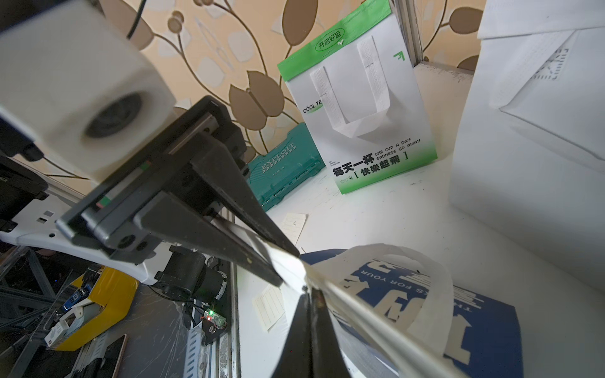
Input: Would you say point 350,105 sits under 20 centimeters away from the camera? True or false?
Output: false
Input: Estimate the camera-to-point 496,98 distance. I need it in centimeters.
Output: 24.1
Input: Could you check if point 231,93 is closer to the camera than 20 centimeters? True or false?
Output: false
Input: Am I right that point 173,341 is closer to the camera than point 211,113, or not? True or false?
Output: false
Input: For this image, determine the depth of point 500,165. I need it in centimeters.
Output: 25.8
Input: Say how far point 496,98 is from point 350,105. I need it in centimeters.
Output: 19.9
